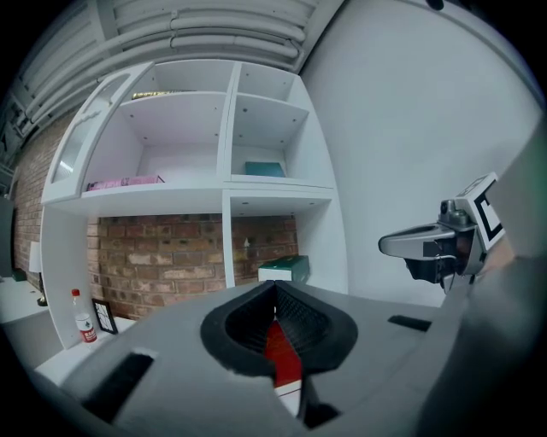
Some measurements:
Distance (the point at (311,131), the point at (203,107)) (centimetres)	37
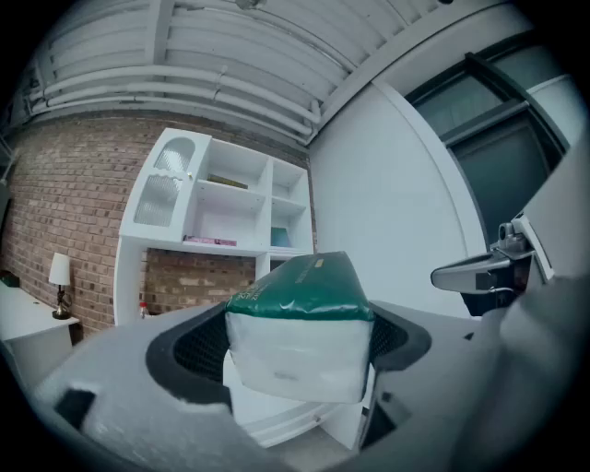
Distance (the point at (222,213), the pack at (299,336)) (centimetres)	95
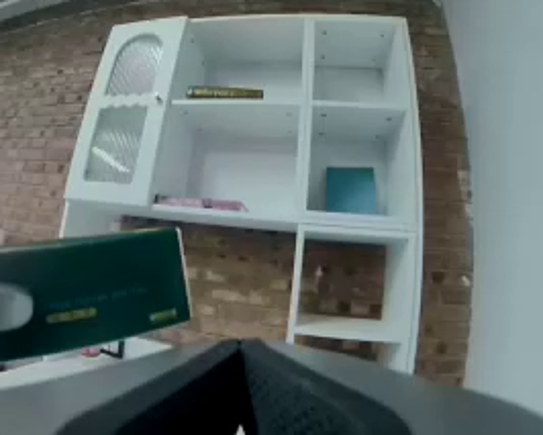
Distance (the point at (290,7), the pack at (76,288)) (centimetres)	147
